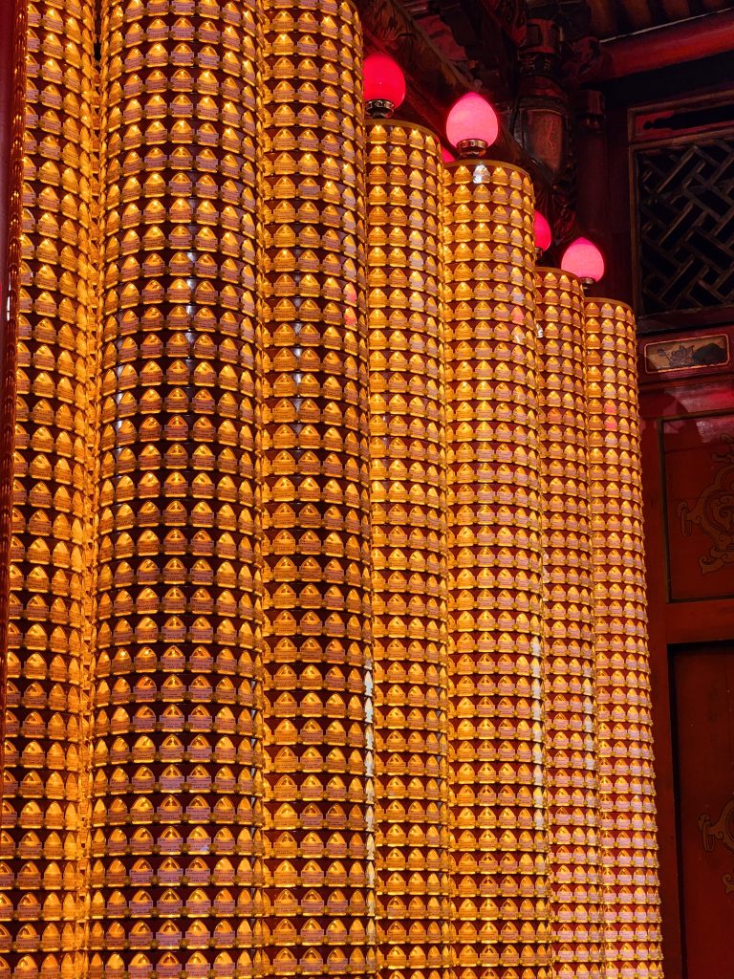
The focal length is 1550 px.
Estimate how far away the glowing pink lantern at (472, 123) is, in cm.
514.8
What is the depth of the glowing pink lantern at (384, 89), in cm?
484.0
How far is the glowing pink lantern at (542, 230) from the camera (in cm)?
610.5
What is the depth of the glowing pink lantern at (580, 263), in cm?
625.8
